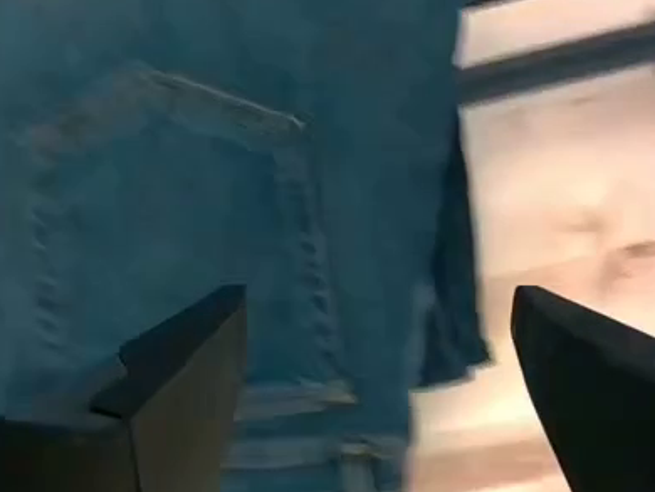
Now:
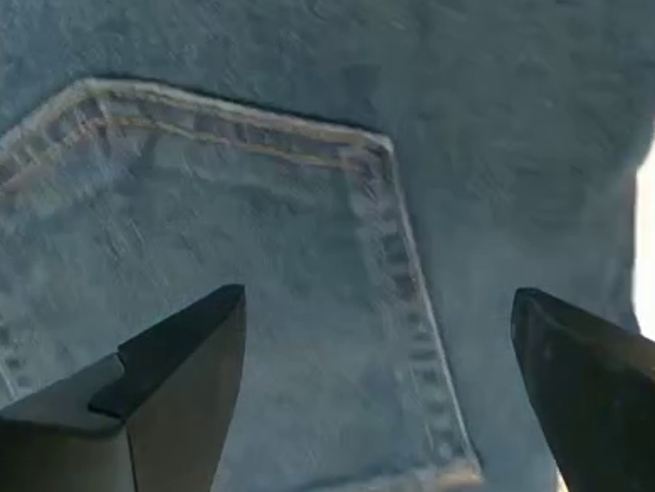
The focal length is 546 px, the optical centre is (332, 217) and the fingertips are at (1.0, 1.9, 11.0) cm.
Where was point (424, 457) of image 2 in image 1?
[310, 371]
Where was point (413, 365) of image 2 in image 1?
[307, 289]
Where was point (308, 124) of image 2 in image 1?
[260, 108]
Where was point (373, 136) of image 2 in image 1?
[295, 119]
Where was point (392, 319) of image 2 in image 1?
[293, 246]
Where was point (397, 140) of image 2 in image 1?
[307, 120]
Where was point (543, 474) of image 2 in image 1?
[403, 403]
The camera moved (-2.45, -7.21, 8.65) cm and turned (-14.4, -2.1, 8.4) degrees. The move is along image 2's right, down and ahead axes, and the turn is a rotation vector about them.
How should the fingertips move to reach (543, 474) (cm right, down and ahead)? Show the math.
Same point in image 1: (403, 403)
Lens distortion: small
With the camera's turn undone = (403, 403) rotated by (14.4, 2.1, -8.4) degrees = (435, 247)
Parallax in y = 247 - 474 = -227 px
Pixels from centre = 247 - 217 = 30 px
Depth = (focal length × move down - pixels from centre × move ahead) / parallax = (546 × (-7.21) - 30 × 8.65) / (-227) = (-3936.66 - 259.5) / (-227) = -4196.16 / (-227) = 18.5 cm
Right of the camera = (x - centre x) × depth / focal length = (543 - 332) × 18.5 / 546 = 7.1 cm
Down from the camera = (y - centre y) × depth / focal length = (474 - 217) × 18.5 / 546 = 8.7 cm
From the fingertips = (right, down, depth) - fingertips = (7.1, 8.7, 18.5) - (1.0, 1.9, 11.0) = (6.1, 6.8, 7.5) cm
Between the fingers? no
